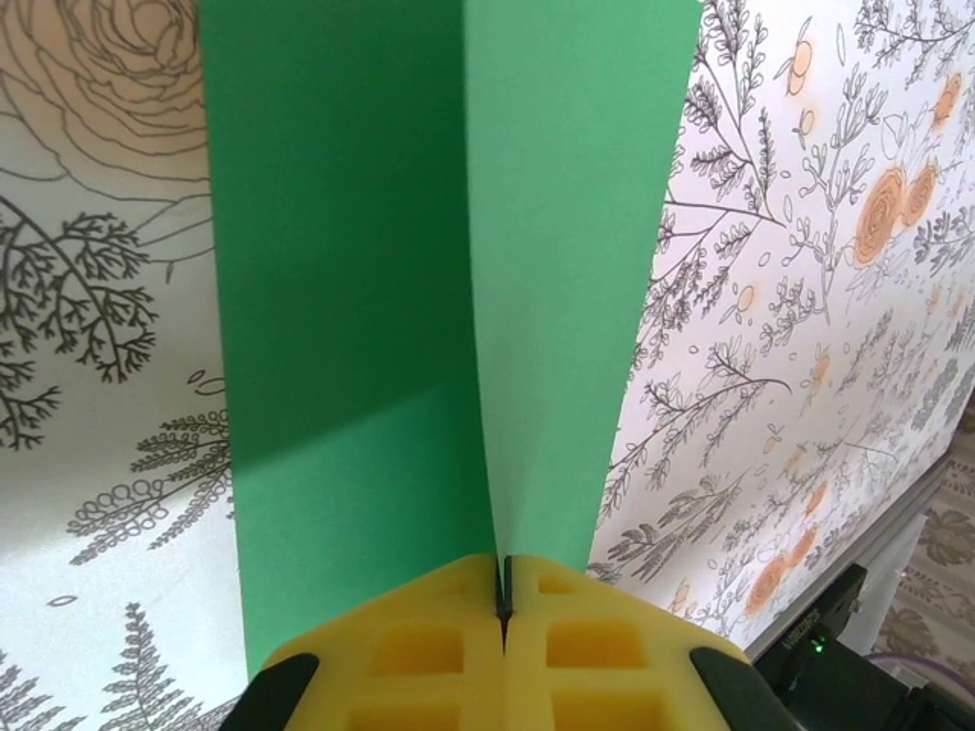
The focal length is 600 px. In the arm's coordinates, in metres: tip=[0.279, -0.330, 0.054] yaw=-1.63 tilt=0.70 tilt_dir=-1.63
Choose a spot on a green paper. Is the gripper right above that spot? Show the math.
Green paper: at (337, 95)
Spot straight below the gripper: (403, 495)
Error right in the picture ~ -0.002 m
Error up in the picture ~ 0.070 m
Picture right, in the arm's axes = (cos(yaw), sin(yaw)) = (cos(-1.63), sin(-1.63)) = (-0.059, -0.998)
Picture up, in the arm's axes = (-sin(yaw), cos(yaw)) = (0.998, -0.059)
Move = error right * picture right + error up * picture up = -0.002 * (-0.059, -0.998) + 0.070 * (0.998, -0.059) = (0.070, -0.002) m
New position = tip + move = (0.279, -0.330) + (0.070, -0.002) = (0.349, -0.332) m
Distance to move = sqrt(0.070**2 + (-0.002)**2) = 0.070 m
Lined up (within 0.02 m)? 0.070 >= 0.02, so no
